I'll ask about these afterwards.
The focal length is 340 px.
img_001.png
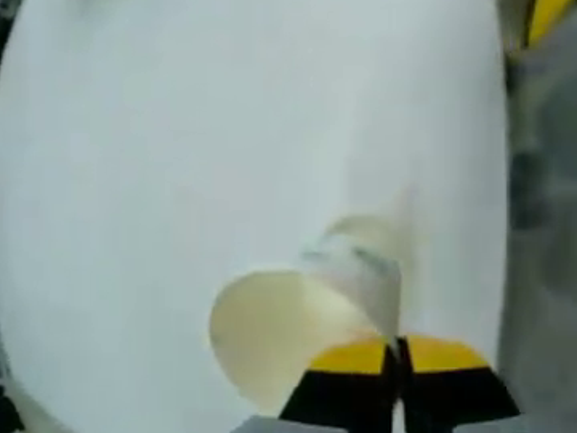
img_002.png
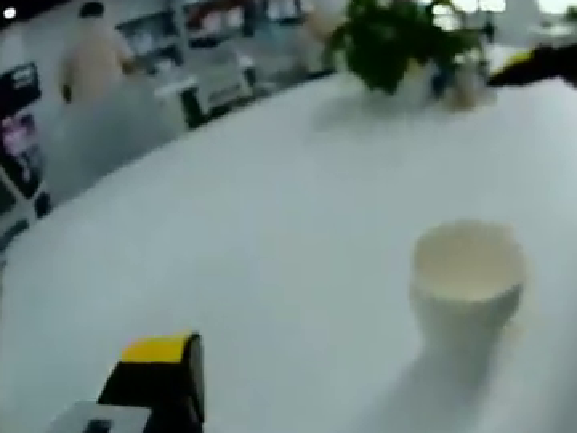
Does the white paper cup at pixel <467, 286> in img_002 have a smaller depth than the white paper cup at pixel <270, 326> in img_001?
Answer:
No.
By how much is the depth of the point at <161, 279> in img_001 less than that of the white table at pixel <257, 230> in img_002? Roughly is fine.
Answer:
7 centimetres.
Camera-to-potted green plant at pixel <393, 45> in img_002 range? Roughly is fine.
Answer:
Around 65 centimetres.
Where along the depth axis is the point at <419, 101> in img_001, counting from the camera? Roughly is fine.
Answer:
Around 30 centimetres.
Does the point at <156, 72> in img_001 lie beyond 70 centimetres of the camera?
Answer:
No.
